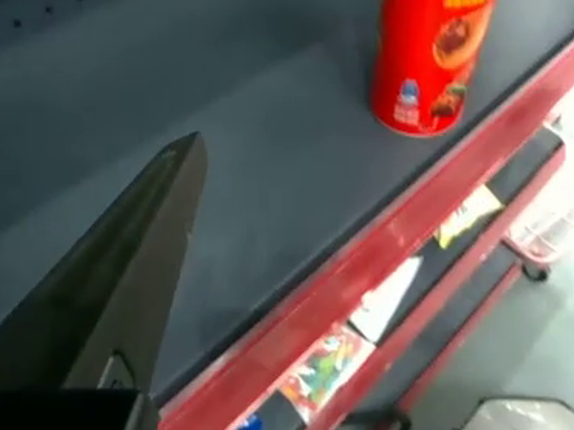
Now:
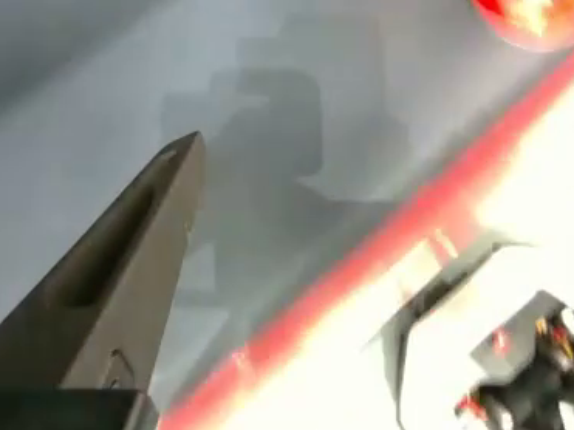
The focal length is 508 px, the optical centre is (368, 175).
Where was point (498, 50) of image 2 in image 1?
[402, 145]
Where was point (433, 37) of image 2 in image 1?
[357, 141]
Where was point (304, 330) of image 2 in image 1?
[269, 342]
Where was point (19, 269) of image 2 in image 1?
hidden
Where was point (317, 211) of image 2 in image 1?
[278, 255]
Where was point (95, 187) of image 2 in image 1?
hidden
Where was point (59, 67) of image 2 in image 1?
[91, 175]
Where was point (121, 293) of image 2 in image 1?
on the gripper
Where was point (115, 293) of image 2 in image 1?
on the gripper
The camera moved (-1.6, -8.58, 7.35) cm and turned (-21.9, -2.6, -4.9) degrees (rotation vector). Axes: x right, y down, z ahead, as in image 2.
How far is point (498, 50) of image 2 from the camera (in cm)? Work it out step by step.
Same point in image 1: (402, 145)
Lens distortion: small
With the camera's turn undone = (402, 145) rotated by (21.9, 2.6, 4.9) degrees = (442, -61)
Shift in y = -61 - 50 = -111 px
Pixels from centre = -61 - 175 = -236 px
Depth = (focal length * move down - pixels from centre * move ahead) / shift = (508 * (-8.58) - (-236) * 7.35) / (-111) = (-4358.64 - (-1734.6)) / (-111) = -2624.04 / (-111) = 23.6 cm
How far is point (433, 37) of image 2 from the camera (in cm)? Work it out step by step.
Same point in image 1: (357, 141)
Lens distortion: small
With the camera's turn undone = (357, 141) rotated by (21.9, 2.6, 4.9) degrees = (393, -69)
Shift in y = -69 - 37 = -106 px
Pixels from centre = -69 - 175 = -244 px
Depth = (focal length * move down - pixels from centre * move ahead) / shift = (508 * (-8.58) - (-244) * 7.35) / (-106) = (-4358.64 - (-1793.4)) / (-106) = -2565.24 / (-106) = 24.2 cm
